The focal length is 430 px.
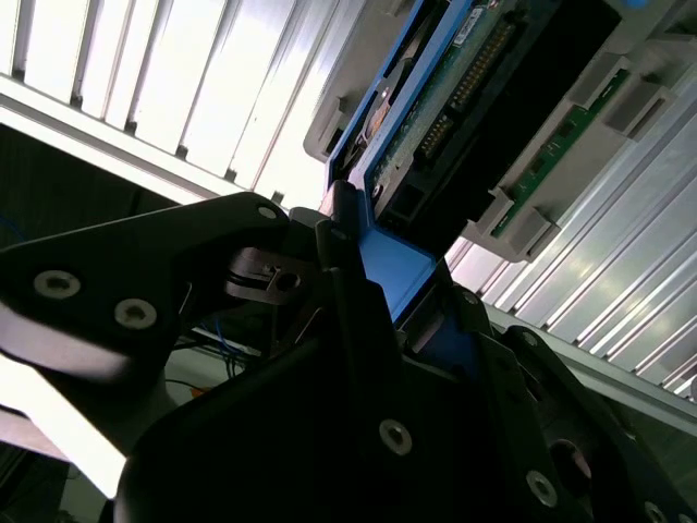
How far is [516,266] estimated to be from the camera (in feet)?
1.227

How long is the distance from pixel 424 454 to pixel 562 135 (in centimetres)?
29.7

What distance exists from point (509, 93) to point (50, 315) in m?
0.105

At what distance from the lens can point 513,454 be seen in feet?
0.236

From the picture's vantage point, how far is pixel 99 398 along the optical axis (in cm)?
6.8

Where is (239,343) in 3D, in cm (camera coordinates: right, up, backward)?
(-29.4, -22.9, -116.7)

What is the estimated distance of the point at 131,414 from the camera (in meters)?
0.068

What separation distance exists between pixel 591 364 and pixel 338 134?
34.4 cm

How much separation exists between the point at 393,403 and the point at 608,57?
306 millimetres

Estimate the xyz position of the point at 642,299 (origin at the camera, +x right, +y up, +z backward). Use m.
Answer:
(0.269, -0.037, -0.390)

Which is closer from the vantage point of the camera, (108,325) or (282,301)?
(108,325)

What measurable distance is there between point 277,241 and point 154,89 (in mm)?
256

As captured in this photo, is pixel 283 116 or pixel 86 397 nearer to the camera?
pixel 86 397

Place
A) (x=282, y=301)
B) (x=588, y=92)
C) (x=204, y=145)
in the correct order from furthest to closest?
(x=204, y=145) > (x=588, y=92) > (x=282, y=301)

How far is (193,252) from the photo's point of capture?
9.0 centimetres

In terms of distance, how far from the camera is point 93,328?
0.065 m

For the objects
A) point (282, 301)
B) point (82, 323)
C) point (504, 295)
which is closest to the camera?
point (82, 323)

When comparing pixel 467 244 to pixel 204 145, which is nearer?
pixel 204 145

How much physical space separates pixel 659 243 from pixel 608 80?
0.543 feet

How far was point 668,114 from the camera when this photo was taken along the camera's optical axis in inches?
12.21

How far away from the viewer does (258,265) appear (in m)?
0.108

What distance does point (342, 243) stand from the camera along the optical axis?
0.366 ft

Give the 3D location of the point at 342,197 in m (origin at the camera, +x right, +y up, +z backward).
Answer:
(-0.002, 0.021, -0.146)
